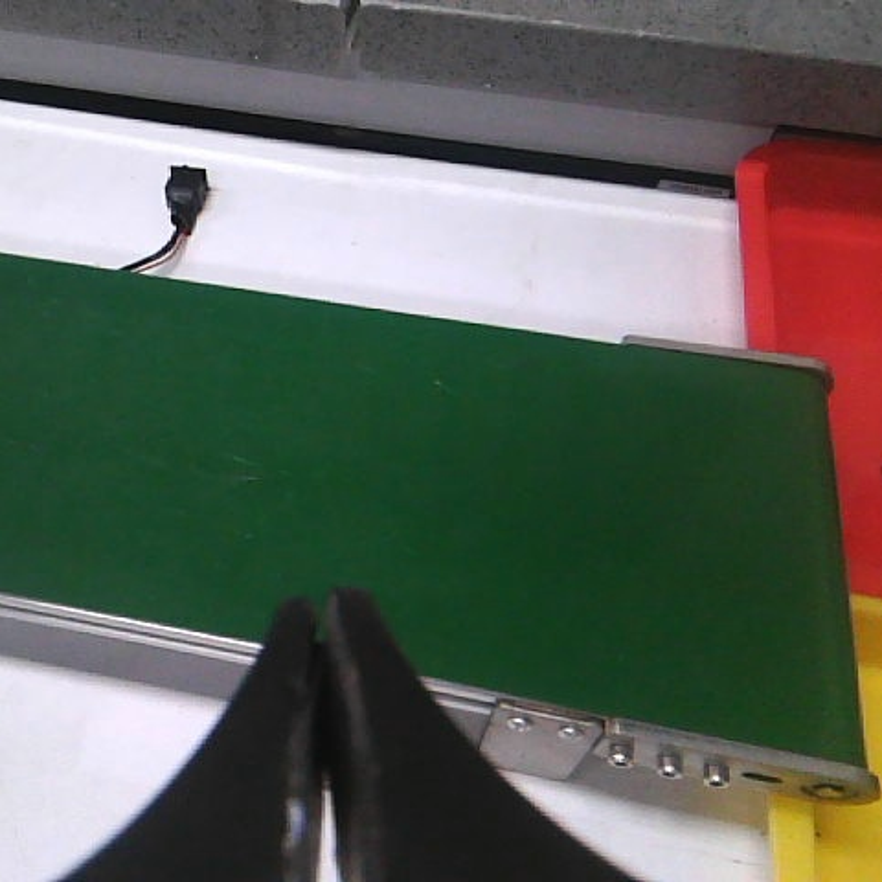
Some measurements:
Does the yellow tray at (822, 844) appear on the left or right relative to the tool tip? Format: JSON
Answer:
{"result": "right"}
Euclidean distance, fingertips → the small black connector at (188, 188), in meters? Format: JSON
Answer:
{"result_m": 0.416}
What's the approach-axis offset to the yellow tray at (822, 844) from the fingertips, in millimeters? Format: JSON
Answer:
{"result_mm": 149}
